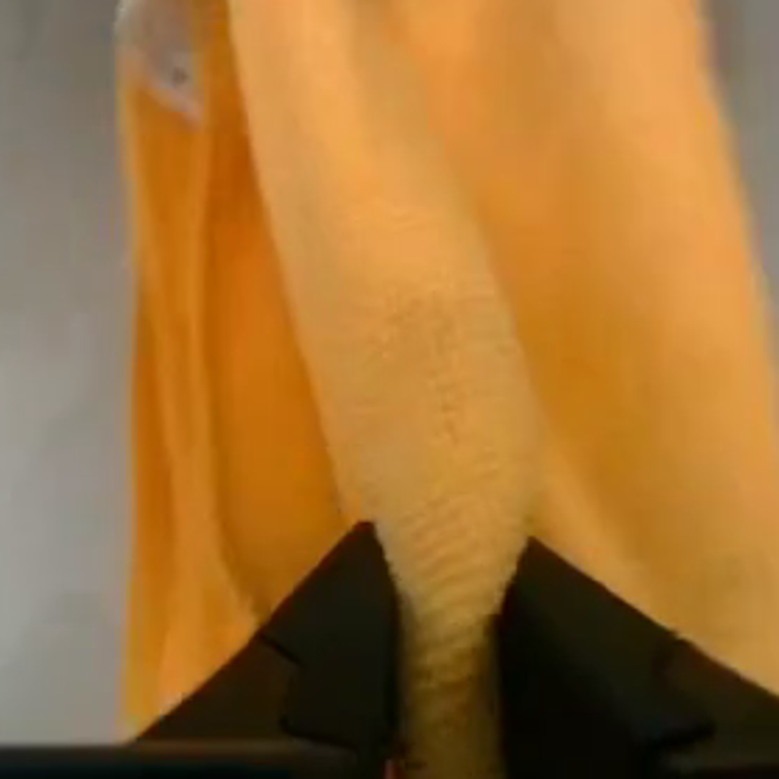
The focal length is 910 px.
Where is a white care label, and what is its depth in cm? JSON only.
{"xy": [154, 34], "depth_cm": 13.8}
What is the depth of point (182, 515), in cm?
12.8
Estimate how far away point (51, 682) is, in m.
0.128
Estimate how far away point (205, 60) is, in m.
0.135
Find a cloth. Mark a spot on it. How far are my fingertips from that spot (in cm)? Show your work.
Where the fingertips would meet: pixel (429, 581), depth: about 11.0 cm
Cloth: pixel (453, 353), depth: about 9.7 cm
Forward = object depth - fingertip depth = 9.7 - 11.0 = -1.3 cm
Right of the fingertips: about 0.1 cm
Down from the fingertips: about -2.7 cm
Straight-line distance = sqrt(forward^2 + right^2 + down^2) = sqrt((-1.3)^2 + 0.1^2 + (-2.7)^2) = 3.0 cm
